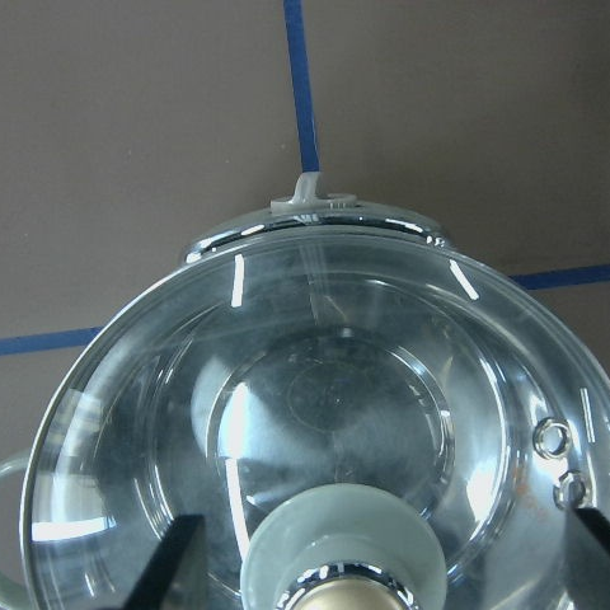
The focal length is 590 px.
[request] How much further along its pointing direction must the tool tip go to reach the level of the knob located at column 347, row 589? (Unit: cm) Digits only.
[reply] 0.7
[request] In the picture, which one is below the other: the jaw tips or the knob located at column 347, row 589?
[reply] the knob located at column 347, row 589
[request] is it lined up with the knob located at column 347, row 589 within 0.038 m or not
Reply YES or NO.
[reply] YES
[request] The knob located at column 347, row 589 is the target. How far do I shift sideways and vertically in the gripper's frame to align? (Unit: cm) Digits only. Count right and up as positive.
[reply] -0.9, -2.3
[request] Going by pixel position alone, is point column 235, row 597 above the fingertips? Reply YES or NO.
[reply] NO
